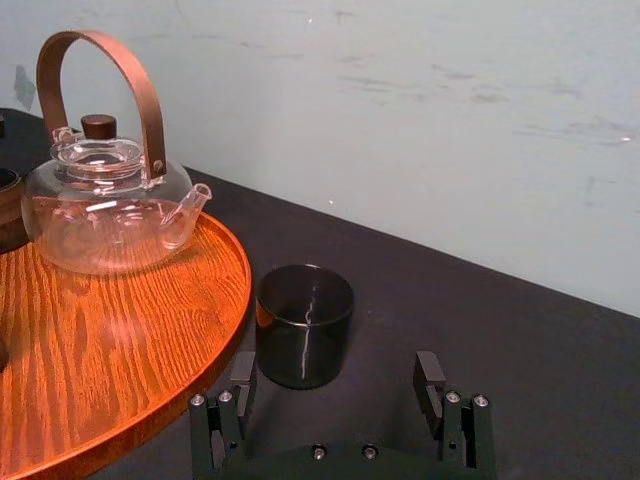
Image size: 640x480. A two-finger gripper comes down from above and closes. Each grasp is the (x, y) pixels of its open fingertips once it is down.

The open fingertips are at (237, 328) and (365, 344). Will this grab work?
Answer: Yes

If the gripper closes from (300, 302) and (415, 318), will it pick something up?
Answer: No

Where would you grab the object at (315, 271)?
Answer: [[241, 319], [363, 332]]

